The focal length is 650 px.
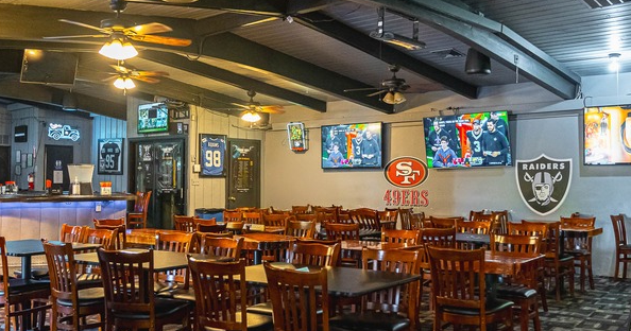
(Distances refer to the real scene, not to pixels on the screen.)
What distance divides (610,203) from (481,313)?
6.59 meters

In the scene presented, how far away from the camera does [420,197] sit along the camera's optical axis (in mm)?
12213

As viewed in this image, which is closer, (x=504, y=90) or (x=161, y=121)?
(x=504, y=90)

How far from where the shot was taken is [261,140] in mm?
14775

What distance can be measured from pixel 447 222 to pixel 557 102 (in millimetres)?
3492

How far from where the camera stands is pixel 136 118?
48.7ft

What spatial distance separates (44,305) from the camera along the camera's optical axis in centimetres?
621

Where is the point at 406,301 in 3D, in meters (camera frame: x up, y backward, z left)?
(-0.96, -4.57, -0.64)

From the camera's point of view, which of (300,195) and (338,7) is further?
(300,195)

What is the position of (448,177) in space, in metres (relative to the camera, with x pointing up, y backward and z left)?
(-0.22, -11.89, -2.43)

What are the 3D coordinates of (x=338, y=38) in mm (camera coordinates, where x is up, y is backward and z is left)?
(1661, -8519, -297)

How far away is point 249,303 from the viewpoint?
6047 mm

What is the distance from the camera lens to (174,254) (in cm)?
561

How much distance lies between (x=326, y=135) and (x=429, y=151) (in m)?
2.37

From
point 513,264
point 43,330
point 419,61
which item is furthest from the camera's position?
point 419,61

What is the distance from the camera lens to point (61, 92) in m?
15.8

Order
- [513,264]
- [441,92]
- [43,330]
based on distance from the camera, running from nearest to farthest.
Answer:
[513,264] < [43,330] < [441,92]

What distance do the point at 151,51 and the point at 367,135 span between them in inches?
185

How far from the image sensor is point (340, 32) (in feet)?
27.9

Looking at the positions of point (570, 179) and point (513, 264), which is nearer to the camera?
point (513, 264)

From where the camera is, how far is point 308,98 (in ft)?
43.4

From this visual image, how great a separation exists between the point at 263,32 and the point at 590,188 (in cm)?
572

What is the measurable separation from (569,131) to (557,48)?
2.11 m
